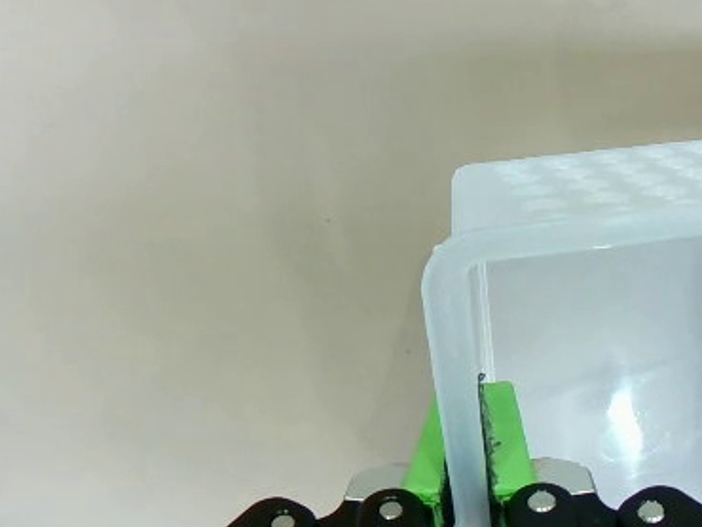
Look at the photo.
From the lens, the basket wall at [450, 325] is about 11.1cm away.
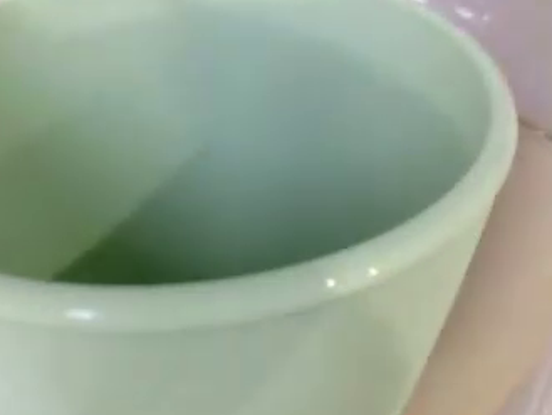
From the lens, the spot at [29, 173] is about 11.0cm away.
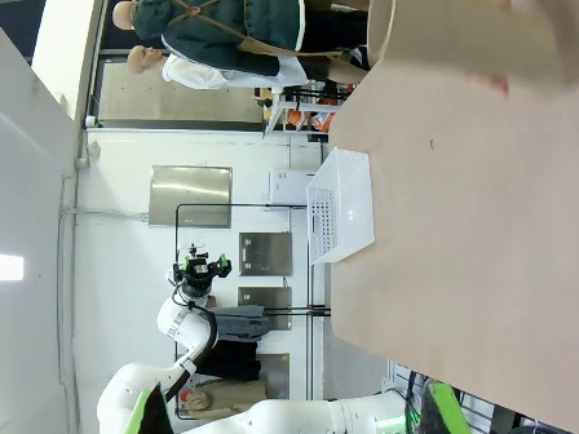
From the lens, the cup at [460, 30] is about 37.9cm away.
